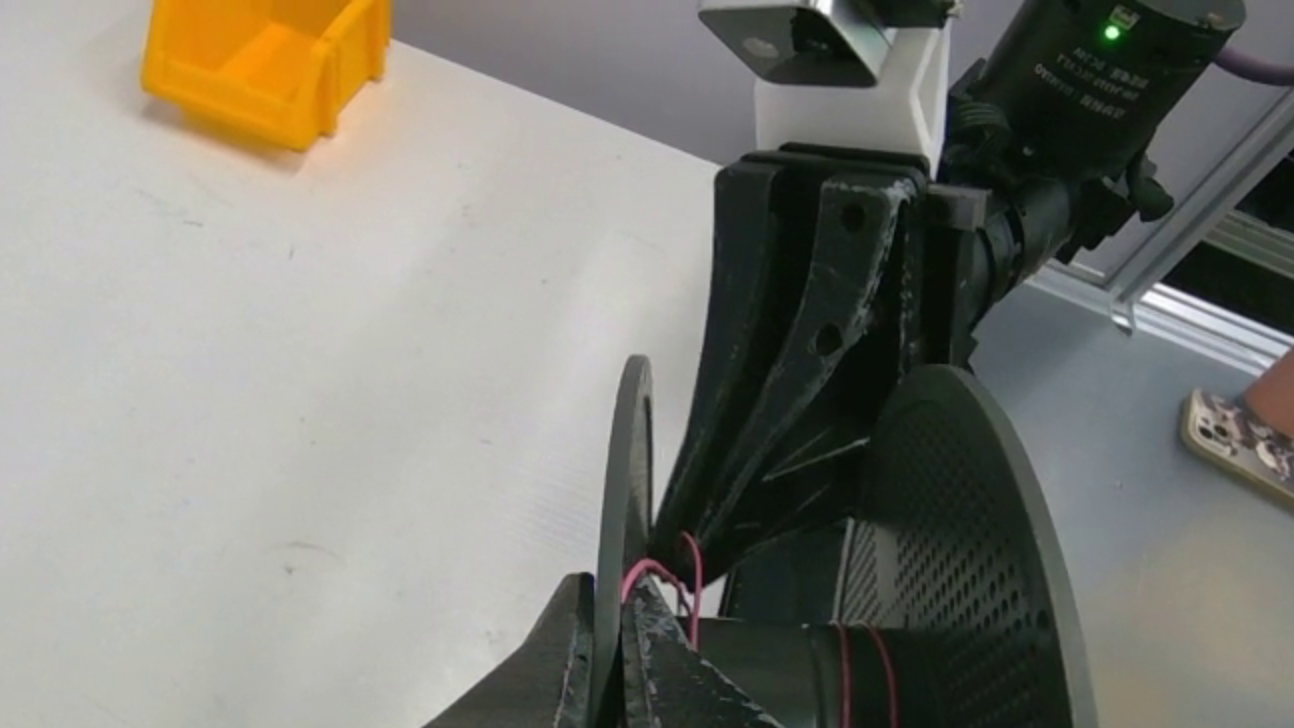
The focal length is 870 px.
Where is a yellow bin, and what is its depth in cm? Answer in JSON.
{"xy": [263, 65], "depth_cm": 66.9}
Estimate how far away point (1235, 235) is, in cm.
229.8
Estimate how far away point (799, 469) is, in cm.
25.9
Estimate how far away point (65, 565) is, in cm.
43.6
